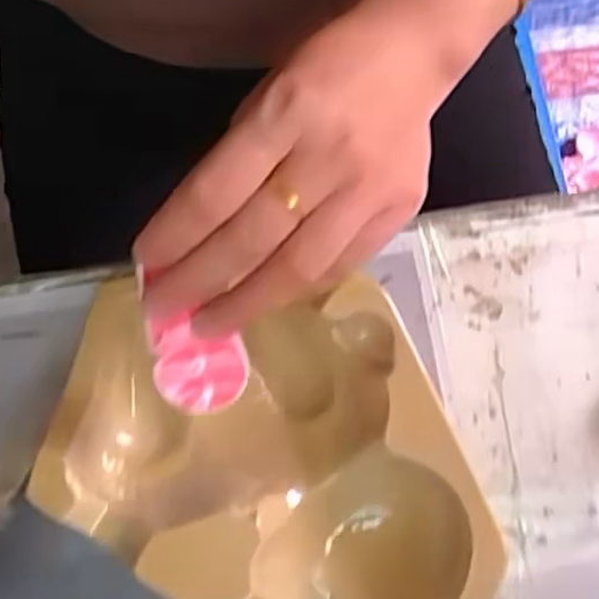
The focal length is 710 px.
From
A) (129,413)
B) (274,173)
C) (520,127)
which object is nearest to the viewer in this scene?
(274,173)

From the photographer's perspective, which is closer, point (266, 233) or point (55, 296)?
point (266, 233)

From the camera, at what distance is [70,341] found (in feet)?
1.122

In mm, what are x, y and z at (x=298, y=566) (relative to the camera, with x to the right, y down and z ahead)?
(0, 107, 298)

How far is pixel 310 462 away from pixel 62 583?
4.91 inches

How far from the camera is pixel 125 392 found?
12.36 inches

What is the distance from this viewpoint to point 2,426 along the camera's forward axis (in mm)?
337

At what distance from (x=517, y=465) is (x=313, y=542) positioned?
0.107 m

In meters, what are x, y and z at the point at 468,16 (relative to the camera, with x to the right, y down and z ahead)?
(0.069, -0.116, 0.279)

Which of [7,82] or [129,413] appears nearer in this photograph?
[129,413]

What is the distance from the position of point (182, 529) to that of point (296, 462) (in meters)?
0.054

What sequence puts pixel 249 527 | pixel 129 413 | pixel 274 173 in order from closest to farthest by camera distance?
pixel 274 173 < pixel 249 527 < pixel 129 413

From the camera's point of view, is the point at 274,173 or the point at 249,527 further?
the point at 249,527

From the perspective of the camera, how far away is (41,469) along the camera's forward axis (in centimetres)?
28.5

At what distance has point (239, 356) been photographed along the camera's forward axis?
0.267m

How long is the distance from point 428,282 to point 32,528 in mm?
217

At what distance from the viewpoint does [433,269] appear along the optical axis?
35.0 centimetres

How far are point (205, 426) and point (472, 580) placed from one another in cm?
12.6

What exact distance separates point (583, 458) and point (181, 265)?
0.219 metres

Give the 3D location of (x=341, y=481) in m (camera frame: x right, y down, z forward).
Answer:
(0.017, 0.074, 0.300)

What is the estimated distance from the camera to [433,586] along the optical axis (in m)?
0.289

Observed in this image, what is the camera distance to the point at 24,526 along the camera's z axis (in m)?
0.330

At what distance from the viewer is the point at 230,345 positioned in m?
0.267
